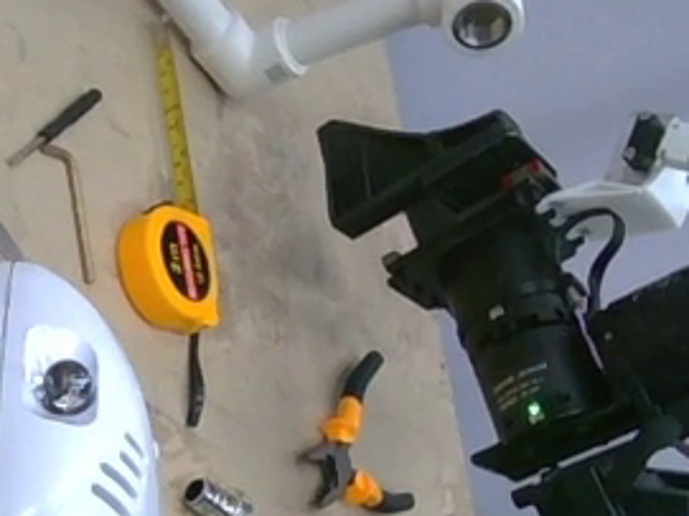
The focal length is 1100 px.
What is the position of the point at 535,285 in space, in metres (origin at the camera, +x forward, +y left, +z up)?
(0.557, -0.089, -0.015)

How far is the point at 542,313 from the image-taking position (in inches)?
21.64

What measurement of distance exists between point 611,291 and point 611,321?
35.5 centimetres

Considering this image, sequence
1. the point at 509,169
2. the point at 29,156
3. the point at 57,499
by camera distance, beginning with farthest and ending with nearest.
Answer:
the point at 509,169 → the point at 29,156 → the point at 57,499

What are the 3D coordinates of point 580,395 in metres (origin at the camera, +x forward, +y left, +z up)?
(0.532, -0.107, -0.065)

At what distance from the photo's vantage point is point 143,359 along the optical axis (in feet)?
1.63

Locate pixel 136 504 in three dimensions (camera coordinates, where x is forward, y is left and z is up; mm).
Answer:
(102, 20, -24)

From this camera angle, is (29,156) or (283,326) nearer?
(29,156)

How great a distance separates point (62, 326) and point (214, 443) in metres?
0.44

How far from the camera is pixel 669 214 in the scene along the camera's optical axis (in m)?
0.57

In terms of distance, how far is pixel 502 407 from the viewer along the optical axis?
0.55 metres

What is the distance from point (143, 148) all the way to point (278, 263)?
133 millimetres

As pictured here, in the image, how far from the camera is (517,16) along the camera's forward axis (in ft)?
1.84

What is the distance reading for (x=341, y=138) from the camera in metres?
0.62

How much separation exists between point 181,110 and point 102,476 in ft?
1.57

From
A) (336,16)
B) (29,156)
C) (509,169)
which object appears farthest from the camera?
(336,16)

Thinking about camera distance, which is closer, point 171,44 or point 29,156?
point 29,156

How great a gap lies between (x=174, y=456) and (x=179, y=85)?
0.21 m

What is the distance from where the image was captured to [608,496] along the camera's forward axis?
1.698ft

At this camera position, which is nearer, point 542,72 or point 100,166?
point 100,166

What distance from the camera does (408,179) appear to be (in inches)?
22.59

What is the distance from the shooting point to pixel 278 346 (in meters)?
0.62

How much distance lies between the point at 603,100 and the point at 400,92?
171 millimetres
